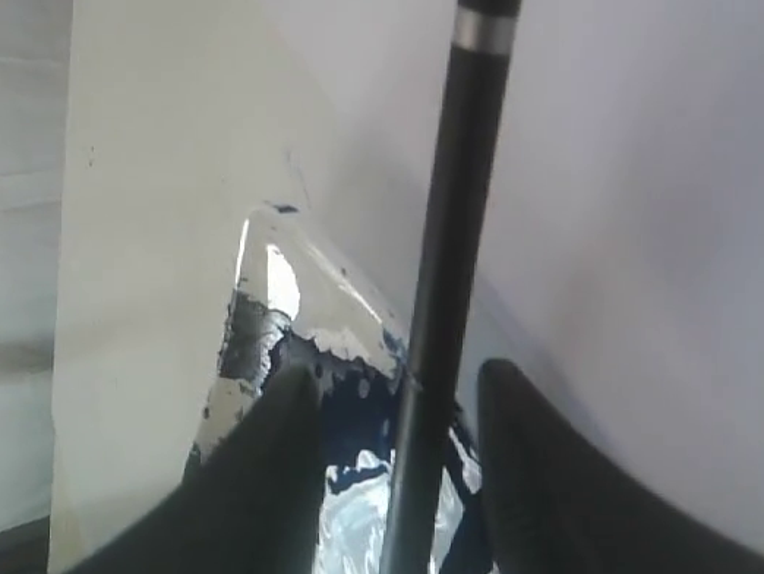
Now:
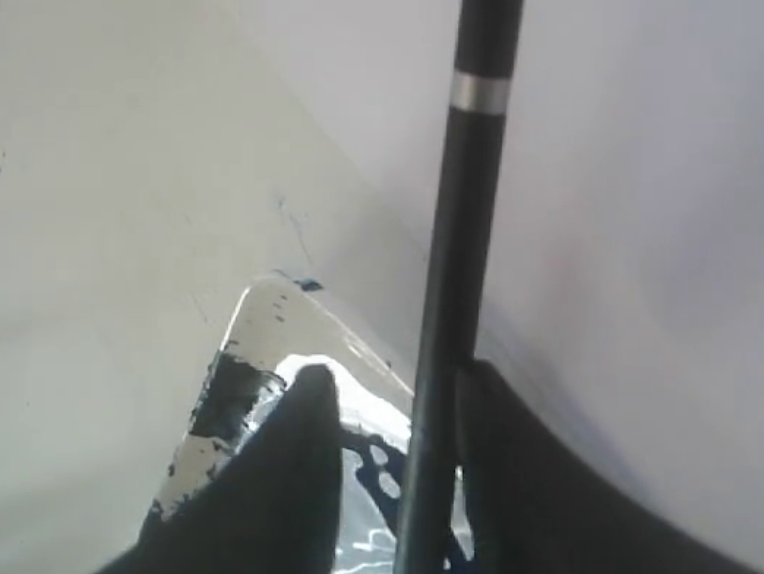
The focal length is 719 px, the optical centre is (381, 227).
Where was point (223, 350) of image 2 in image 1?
[237, 289]
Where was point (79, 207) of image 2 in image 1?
[144, 186]
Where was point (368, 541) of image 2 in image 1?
[356, 461]
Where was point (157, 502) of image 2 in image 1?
[196, 446]
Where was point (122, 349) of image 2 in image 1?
[178, 314]
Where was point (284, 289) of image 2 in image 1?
[272, 219]
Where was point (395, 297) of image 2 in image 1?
[375, 228]
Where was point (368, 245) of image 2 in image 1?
[353, 182]
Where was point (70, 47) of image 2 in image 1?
[134, 39]
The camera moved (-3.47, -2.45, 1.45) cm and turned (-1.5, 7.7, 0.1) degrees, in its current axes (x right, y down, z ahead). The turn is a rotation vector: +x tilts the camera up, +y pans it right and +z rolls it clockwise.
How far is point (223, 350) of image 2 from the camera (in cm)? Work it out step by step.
Match in image 1: (237, 289)
Lens distortion: small
Corrected for the turn = (237, 289) rotated by (1.5, -7.7, -0.1) degrees = (134, 272)
Disparity in x = 134 − 223 = -89 px
Pixels from centre = 134 − 381 = -247 px
Depth = (focal length × move right − pixels from centre × move ahead) / disparity = (719 × (-3.47) − (-247) × 1.45) / (-89) = (-2494.93 − (-358.15)) / (-89) = -2136.78 / (-89) = 24.0 cm
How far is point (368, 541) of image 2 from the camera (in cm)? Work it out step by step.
Match in image 1: (356, 461)
Lens distortion: small
Corrected for the turn = (356, 461) rotated by (1.5, -7.7, -0.1) degrees = (259, 444)
Disparity in x = 259 − 368 = -109 px
Pixels from centre = 259 − 381 = -122 px
Depth = (focal length × move right − pixels from centre × move ahead) / disparity = (719 × (-3.47) − (-122) × 1.45) / (-109) = (-2494.93 − (-176.9)) / (-109) = -2318.03 / (-109) = 21.3 cm
